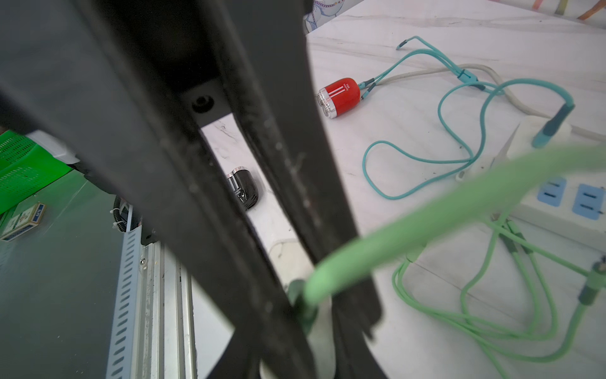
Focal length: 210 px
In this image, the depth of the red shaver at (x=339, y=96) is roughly 0.363 meters.
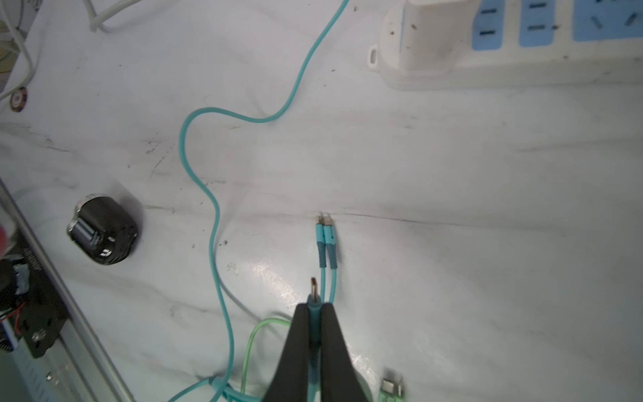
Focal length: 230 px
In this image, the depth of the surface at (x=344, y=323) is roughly 0.177 meters.
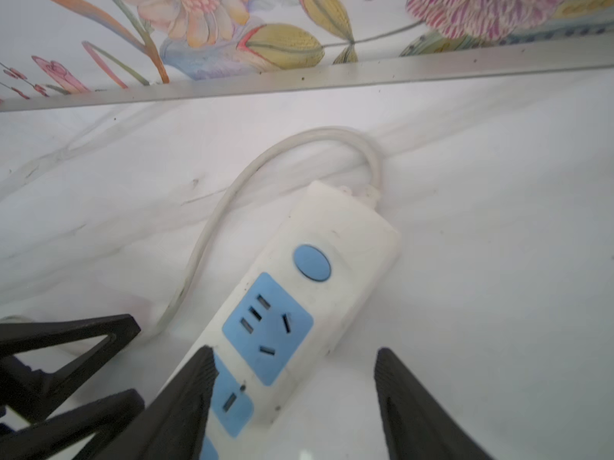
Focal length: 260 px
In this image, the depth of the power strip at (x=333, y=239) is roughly 0.116 meters.
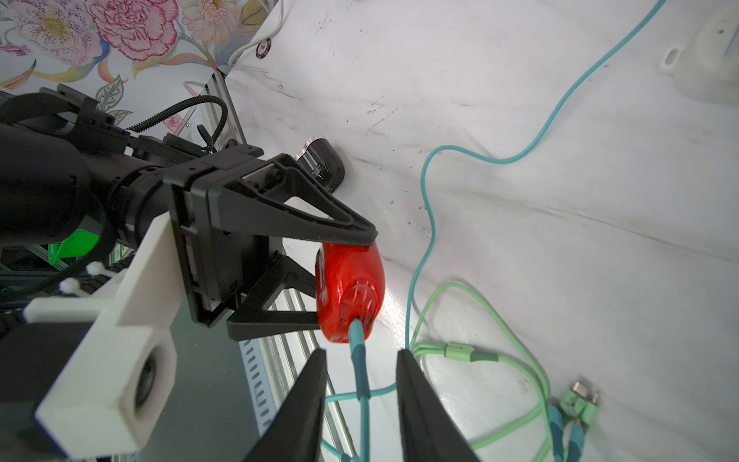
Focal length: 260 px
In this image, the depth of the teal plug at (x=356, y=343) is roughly 0.120 meters.
